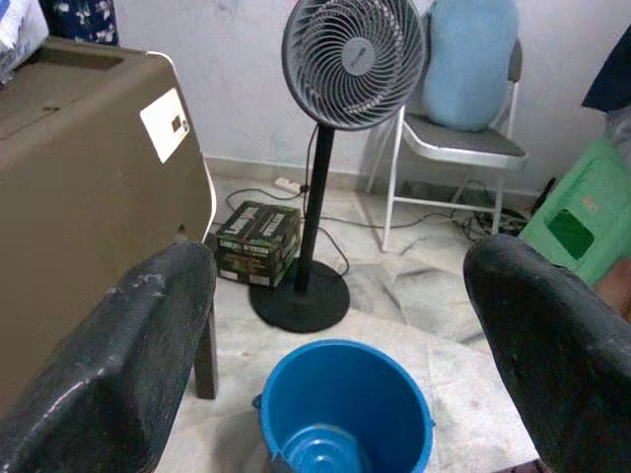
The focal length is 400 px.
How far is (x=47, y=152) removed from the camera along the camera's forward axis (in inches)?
9.76

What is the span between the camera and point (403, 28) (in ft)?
2.265

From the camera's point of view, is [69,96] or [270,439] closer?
[69,96]

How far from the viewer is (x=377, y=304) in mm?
1131

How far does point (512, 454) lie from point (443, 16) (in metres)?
1.214

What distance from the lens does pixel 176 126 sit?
42.0 cm

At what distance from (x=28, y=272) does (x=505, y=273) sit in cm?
24.6

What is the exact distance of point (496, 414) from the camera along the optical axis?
92.2 centimetres

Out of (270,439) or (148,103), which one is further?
(270,439)

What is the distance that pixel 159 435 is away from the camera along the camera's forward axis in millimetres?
72

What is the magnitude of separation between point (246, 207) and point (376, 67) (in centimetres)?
61.6

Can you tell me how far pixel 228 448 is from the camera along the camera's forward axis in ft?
2.571

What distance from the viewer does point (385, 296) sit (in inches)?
45.84

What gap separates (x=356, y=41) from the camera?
67.1 cm

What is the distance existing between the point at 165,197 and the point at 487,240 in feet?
1.122

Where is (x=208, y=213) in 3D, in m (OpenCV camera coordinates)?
(-0.134, -0.029, 0.493)

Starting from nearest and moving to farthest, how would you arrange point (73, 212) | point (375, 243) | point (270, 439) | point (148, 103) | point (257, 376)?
point (73, 212), point (148, 103), point (270, 439), point (257, 376), point (375, 243)

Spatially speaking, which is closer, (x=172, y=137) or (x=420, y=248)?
(x=172, y=137)

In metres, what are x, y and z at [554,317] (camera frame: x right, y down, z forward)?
(0.040, 0.014, 0.067)

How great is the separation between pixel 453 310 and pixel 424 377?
26.9 cm

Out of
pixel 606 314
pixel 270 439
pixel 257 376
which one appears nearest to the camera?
pixel 606 314

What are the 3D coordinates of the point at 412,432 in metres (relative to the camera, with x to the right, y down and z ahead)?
(0.158, 0.324, 0.664)

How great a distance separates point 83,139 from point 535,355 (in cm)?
30.4
